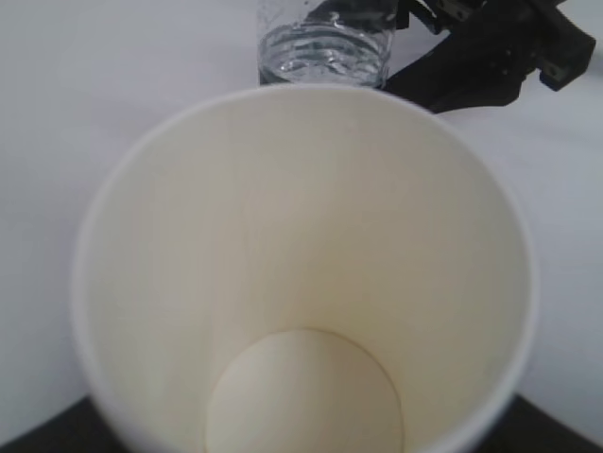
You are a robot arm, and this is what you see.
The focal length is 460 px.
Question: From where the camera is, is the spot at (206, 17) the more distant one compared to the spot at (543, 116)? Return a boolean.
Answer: True

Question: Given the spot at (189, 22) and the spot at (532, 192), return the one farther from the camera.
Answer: The spot at (189, 22).

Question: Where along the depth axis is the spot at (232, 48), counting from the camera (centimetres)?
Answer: 36 cm.

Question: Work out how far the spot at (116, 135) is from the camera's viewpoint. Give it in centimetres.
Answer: 28 cm.

